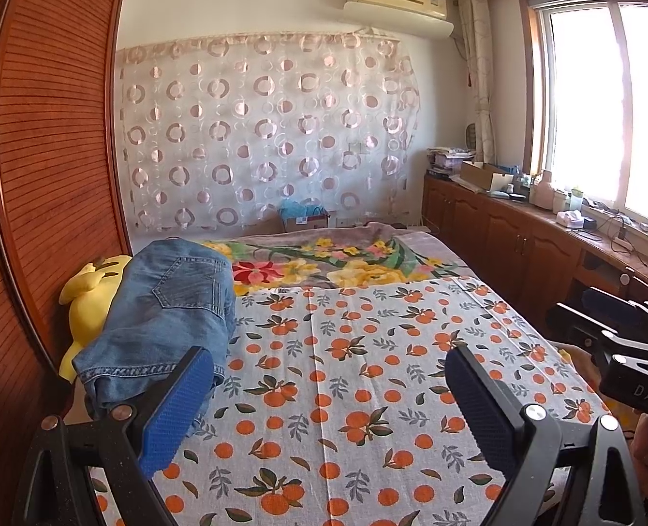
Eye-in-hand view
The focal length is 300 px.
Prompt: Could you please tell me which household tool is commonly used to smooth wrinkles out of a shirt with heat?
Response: A clothes iron

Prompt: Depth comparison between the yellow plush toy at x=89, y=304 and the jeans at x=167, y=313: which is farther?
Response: The yellow plush toy.

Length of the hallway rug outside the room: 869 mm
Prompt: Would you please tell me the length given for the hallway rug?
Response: 869 mm

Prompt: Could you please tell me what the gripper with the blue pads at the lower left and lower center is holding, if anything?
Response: Nothing between its jaws

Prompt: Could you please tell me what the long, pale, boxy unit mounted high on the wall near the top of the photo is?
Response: An air conditioner

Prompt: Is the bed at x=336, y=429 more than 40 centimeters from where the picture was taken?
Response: No.

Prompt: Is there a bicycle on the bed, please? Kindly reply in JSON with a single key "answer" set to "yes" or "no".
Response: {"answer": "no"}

